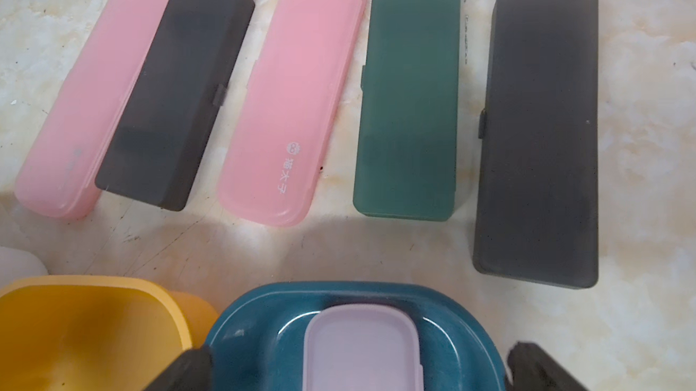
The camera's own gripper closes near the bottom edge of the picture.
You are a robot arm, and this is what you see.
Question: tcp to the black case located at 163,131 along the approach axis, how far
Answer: Approx. 223 mm.

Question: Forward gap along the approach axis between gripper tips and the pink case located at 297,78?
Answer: 241 mm along the approach axis.

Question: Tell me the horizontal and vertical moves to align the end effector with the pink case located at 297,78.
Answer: Move the gripper 54 mm left and 22 mm up.

